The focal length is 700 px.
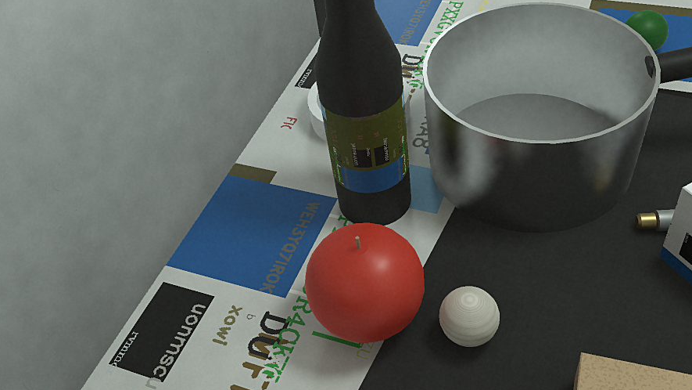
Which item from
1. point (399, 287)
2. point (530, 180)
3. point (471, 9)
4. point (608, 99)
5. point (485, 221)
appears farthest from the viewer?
point (471, 9)

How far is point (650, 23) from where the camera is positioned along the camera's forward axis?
2.093 feet

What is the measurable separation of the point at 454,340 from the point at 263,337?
0.14m

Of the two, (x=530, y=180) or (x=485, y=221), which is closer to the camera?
(x=530, y=180)

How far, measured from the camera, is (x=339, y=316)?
1.458 ft

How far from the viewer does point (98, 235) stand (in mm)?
814

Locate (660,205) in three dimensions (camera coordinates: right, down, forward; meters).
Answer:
(0.241, 0.008, 0.539)

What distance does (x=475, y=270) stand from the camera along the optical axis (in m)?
0.52

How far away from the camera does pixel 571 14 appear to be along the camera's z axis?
22.49 inches

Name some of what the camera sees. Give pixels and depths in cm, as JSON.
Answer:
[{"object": "pot", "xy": [540, 98], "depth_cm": 63.4}, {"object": "ball", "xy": [650, 27], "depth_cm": 63.8}]

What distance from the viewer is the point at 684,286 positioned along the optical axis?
19.23 inches

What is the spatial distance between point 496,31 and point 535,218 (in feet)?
0.56

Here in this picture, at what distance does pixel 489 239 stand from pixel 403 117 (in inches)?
4.59

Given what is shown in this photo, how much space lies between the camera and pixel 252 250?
55.8 centimetres

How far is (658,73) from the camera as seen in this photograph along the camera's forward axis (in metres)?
0.50

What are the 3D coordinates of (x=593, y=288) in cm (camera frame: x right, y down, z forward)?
(17.5, 6.6, 49.6)

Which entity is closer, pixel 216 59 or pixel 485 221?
pixel 485 221

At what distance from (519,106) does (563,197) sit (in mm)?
149
